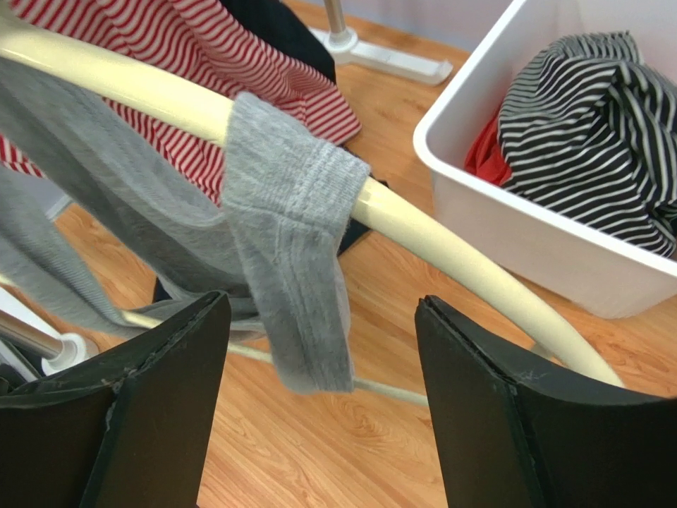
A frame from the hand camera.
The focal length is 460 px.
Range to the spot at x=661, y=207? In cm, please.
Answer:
40.9
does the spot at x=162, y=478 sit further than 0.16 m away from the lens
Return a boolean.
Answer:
False
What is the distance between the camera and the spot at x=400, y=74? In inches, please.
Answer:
27.3
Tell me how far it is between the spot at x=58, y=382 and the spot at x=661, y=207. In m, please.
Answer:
0.475
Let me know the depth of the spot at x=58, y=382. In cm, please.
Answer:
7.8
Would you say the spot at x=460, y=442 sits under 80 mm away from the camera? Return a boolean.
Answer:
False
